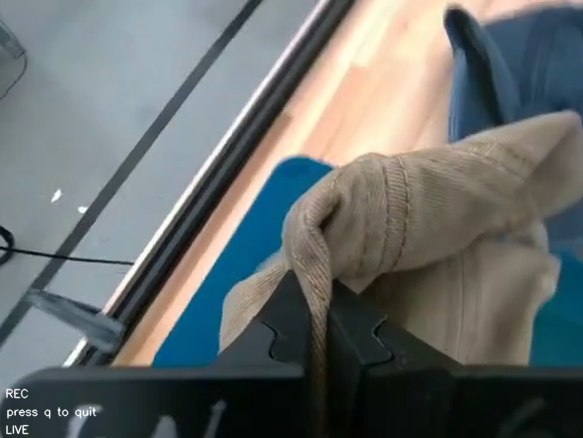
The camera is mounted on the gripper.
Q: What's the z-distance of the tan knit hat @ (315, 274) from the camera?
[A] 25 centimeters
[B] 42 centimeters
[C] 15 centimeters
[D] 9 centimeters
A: D
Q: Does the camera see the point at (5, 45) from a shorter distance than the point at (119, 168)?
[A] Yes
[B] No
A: B
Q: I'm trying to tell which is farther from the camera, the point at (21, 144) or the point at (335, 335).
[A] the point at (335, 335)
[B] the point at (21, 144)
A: B
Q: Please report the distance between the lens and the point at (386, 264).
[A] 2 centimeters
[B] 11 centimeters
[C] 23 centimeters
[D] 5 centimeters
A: B
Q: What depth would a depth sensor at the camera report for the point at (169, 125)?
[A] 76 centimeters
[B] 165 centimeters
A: B
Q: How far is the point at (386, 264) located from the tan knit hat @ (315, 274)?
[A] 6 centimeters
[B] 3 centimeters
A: B
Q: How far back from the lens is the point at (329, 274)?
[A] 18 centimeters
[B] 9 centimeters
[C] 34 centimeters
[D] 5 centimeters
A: B
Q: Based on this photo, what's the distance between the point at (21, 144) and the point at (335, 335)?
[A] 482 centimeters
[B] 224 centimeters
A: B
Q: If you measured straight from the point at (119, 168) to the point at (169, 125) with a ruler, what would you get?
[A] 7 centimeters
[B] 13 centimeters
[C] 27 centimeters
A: C
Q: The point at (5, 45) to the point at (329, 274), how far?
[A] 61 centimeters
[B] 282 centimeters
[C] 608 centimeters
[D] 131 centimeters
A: B
